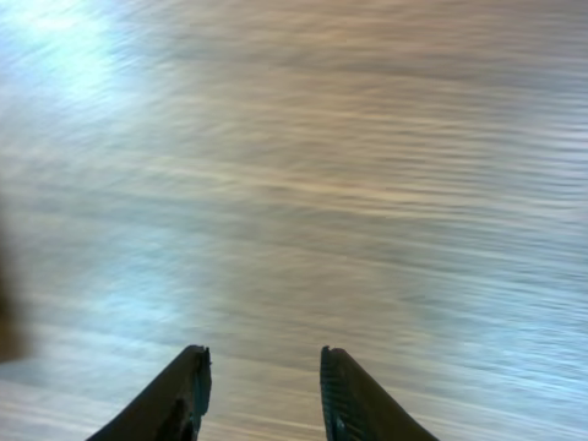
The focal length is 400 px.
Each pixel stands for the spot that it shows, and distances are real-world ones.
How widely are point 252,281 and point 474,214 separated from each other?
9.4 centimetres

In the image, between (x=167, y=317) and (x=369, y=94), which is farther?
(x=167, y=317)

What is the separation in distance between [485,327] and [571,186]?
65mm

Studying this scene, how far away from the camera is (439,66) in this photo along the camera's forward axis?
14.0 cm

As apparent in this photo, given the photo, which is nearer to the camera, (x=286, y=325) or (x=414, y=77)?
(x=414, y=77)

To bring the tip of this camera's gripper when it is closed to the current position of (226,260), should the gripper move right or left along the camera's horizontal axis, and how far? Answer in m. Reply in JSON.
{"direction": "left", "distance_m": 0.023}

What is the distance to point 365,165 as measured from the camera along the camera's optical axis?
0.154 meters

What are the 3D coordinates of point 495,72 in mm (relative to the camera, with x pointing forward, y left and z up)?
(139, -68, 50)

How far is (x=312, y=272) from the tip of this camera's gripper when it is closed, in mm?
80

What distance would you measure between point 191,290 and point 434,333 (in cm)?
10.9

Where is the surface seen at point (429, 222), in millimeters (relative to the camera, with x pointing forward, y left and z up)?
(160, -53, -1)

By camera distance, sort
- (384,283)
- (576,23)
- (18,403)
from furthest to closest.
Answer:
1. (18,403)
2. (384,283)
3. (576,23)

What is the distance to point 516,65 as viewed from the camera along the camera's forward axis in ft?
0.451

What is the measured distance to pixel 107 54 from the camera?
145 millimetres

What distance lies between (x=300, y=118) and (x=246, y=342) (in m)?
0.107

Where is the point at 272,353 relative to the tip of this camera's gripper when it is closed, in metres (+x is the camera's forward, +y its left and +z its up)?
(0.095, 0.003, -0.029)

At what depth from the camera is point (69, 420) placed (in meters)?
0.221

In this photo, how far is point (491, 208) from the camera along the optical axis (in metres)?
0.156

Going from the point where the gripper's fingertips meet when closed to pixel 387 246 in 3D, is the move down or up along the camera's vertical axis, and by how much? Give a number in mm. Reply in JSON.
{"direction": "up", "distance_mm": 24}

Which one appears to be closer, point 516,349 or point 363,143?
point 363,143

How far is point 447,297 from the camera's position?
0.171 m

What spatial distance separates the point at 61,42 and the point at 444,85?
143 millimetres

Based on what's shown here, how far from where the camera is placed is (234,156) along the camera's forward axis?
0.156 meters

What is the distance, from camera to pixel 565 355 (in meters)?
0.177

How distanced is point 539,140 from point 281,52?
0.317 feet

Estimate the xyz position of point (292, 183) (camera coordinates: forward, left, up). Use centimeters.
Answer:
(15.8, 0.1, 1.5)

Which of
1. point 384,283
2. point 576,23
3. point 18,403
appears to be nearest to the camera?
point 576,23
